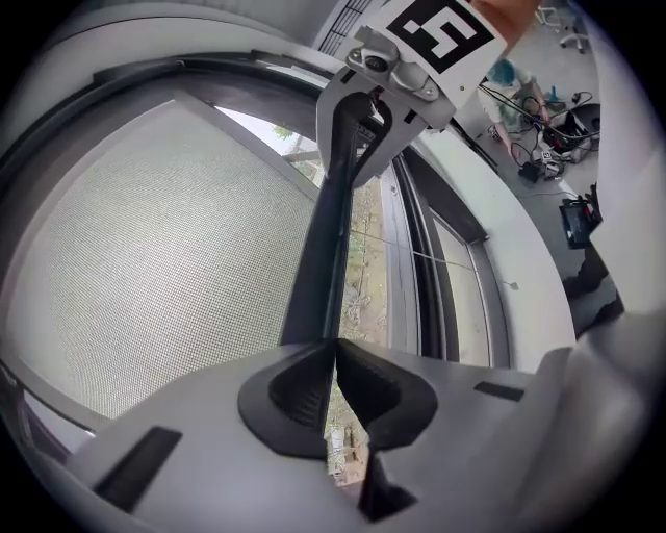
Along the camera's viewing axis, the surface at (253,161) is 43.2 centimetres out.
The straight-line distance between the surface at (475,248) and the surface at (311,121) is 95.4 centimetres.
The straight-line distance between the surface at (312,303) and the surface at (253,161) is 53.9 centimetres.
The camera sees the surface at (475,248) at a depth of 67.8 centimetres.
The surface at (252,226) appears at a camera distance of 38.9 centimetres.
